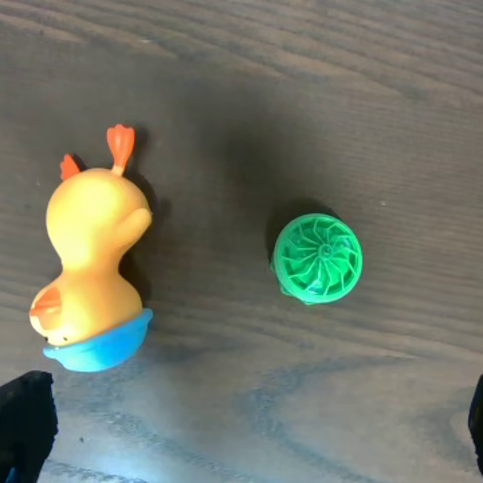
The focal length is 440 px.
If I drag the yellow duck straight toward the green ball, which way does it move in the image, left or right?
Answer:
right
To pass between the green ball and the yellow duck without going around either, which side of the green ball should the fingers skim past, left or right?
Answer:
left
